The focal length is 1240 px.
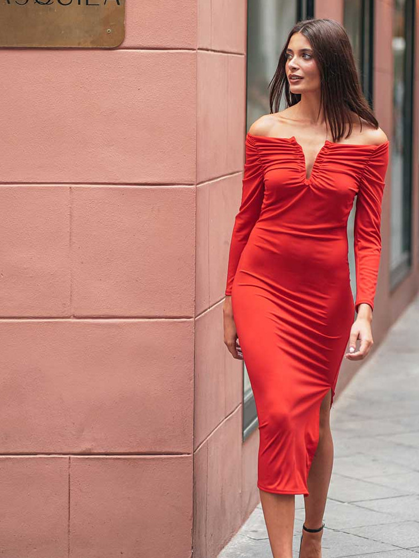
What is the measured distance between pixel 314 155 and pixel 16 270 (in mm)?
1216

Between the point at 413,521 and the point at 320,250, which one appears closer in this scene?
the point at 320,250

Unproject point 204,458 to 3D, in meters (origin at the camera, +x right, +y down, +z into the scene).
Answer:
(-0.02, 0.72, 4.97)

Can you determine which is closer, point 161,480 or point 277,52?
point 161,480

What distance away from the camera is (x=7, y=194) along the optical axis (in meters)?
4.69

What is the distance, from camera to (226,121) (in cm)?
524

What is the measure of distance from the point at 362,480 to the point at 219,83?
2459mm

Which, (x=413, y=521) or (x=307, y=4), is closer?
(x=413, y=521)

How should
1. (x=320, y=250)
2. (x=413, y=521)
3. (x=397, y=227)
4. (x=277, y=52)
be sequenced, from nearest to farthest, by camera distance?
(x=320, y=250), (x=413, y=521), (x=277, y=52), (x=397, y=227)

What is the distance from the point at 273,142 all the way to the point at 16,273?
111cm

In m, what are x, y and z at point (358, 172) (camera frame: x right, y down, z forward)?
(0.53, -0.38, 4.42)

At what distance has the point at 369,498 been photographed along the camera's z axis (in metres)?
6.14

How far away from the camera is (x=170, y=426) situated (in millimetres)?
4788

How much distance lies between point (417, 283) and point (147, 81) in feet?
29.7

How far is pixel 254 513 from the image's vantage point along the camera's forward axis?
591 centimetres

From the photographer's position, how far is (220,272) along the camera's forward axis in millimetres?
5183

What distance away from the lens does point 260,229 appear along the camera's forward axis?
447 centimetres

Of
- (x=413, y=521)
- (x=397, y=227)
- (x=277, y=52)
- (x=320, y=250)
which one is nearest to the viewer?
(x=320, y=250)

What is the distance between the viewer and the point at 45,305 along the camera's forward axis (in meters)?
4.73

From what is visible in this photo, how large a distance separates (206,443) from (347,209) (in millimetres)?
1178

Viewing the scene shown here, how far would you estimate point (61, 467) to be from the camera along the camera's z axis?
4791 millimetres

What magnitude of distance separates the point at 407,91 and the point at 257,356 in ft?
28.5

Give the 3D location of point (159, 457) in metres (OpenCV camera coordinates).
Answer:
(-0.19, 0.69, 4.80)
